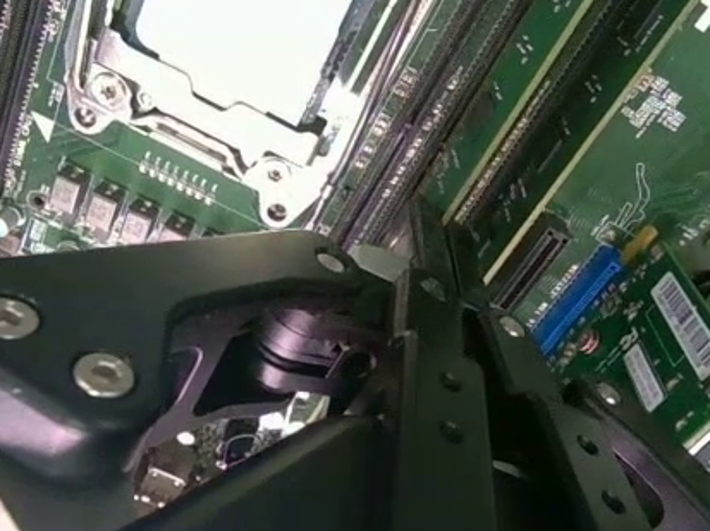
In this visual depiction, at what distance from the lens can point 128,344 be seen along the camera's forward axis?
79mm

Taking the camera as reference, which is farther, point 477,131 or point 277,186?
point 277,186

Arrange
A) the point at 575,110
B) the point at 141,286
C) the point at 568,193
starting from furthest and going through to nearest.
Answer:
the point at 568,193
the point at 575,110
the point at 141,286

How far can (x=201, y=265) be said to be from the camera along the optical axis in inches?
3.92

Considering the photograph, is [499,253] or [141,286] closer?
[141,286]

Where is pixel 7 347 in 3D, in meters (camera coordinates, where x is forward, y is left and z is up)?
(0.071, 0.036, -0.008)

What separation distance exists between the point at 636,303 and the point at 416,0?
0.090 m

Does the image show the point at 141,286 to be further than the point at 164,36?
No

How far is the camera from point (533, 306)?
19.9 centimetres

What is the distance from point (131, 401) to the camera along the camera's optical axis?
7.2cm

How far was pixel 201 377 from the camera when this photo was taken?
0.103 metres

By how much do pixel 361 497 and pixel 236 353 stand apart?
0.043m

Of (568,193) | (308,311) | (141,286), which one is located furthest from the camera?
(568,193)

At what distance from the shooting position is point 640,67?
134 millimetres

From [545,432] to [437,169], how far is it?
0.314 feet

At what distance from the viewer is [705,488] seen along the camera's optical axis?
0.342ft

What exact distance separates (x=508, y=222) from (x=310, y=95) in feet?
0.190

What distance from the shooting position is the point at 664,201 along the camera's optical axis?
7.06 inches

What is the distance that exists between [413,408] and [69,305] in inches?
1.72

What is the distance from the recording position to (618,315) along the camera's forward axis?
6.69 inches

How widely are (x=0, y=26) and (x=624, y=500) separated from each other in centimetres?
17.7

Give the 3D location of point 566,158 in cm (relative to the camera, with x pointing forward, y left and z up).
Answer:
(14.9, -4.7, 2.3)

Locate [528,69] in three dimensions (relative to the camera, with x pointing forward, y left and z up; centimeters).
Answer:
(14.9, -3.8, 4.3)
